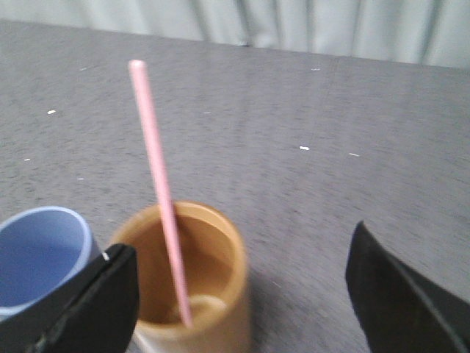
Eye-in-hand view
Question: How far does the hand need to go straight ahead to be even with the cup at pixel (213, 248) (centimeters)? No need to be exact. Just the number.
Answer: 12

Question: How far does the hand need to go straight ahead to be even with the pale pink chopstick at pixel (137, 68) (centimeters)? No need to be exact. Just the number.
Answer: 12

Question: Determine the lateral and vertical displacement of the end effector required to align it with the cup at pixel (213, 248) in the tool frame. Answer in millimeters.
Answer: 17 left, 69 down

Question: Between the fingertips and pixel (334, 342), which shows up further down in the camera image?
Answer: pixel (334, 342)

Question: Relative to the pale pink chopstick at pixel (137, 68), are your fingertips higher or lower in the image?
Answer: lower

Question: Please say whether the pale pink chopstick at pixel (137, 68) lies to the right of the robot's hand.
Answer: no

